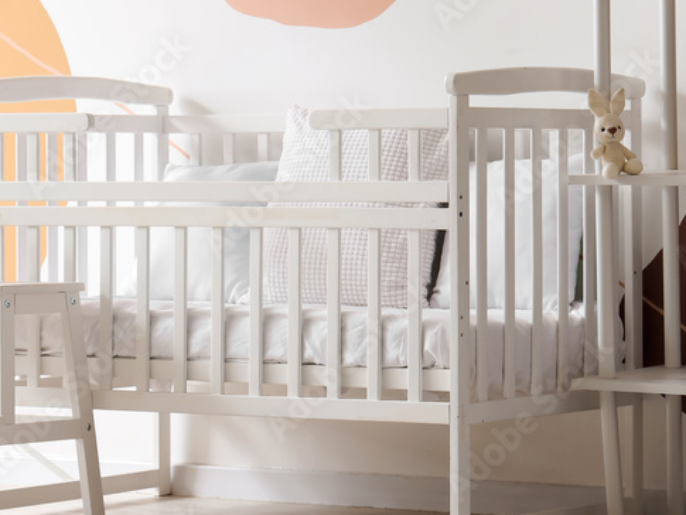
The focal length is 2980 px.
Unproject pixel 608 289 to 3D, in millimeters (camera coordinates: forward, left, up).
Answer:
(5419, -484, -58)

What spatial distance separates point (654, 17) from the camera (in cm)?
571

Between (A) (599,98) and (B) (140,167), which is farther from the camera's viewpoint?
(B) (140,167)

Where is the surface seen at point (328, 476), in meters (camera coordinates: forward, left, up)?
(6.24, 0.03, -0.46)

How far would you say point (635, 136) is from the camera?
221 inches

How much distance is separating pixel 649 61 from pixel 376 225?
2.77ft

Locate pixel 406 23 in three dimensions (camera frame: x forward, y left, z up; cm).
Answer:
(616, -13, 48)

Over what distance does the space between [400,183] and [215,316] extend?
0.49m

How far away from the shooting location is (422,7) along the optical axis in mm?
6132

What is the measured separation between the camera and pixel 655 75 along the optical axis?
570 cm

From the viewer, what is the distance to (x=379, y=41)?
20.4 ft

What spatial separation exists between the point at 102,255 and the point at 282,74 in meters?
0.91

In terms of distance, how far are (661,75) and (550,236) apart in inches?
15.9

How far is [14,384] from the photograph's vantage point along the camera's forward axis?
17.9ft

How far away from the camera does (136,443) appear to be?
669 centimetres

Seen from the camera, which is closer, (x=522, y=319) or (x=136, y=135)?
(x=522, y=319)

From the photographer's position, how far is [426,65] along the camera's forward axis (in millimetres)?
6118

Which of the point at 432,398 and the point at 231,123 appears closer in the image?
the point at 432,398

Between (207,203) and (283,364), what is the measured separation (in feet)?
2.11

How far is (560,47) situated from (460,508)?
122cm

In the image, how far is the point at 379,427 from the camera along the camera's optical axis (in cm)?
617
